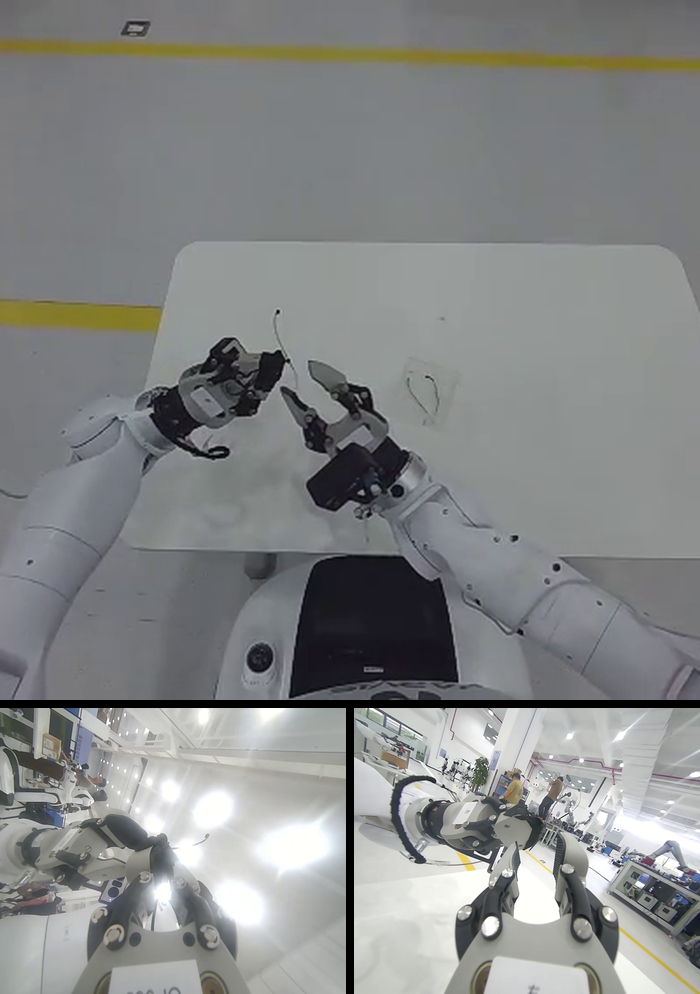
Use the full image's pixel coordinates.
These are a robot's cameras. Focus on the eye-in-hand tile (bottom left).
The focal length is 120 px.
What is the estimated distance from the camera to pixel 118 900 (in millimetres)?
77

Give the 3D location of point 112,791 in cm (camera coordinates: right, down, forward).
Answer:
(-324.1, -318.5, 642.8)

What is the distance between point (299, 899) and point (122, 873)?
4.68 metres

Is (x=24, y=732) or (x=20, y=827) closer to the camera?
(x=20, y=827)

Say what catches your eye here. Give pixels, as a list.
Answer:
- tie [207,835]

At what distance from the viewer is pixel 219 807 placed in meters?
4.08

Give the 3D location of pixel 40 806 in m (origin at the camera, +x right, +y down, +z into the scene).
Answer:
(-2.625, -0.872, 2.276)

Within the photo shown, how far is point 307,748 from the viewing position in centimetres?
270.4

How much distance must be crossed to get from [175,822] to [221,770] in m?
2.19

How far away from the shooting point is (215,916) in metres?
0.07

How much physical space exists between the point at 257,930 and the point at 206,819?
146.14 inches

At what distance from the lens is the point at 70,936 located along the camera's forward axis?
0.986 ft

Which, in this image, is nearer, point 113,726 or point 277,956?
point 277,956

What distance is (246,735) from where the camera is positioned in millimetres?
3367

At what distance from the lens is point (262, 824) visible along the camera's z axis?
354.0 centimetres

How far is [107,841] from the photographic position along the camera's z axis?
0.16 m

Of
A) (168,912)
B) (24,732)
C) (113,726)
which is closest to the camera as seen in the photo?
(168,912)

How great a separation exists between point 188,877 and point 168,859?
0.085 feet
